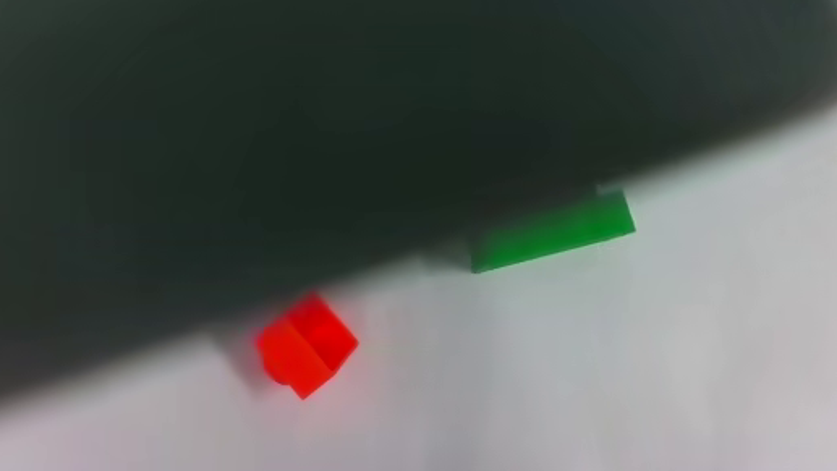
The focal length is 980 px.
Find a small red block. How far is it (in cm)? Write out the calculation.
Location: (308, 343)
Opposite edges: (271, 376), (337, 317)
Apparent size = √((337 - 271)² + (376 - 317)²) = 89 px
Actual size ≈ 1.7 cm
Distance from the camera = focal length × actual size / apparent size = 980 × 1.7 / 89 = 18.7 cm
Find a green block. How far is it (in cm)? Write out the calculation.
Location: (599, 219)
Opposite edges: (471, 255), (628, 210)
Apparent size = √((628 - 471)² + (255 - 210)²) = 163 px
Actual size ≈ 3.4 cm
Distance from the camera = focal length × actual size / apparent size = 980 × 3.4 / 163 = 20.4 cm
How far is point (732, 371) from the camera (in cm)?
21.5
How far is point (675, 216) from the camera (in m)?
0.220
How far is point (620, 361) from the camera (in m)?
0.212
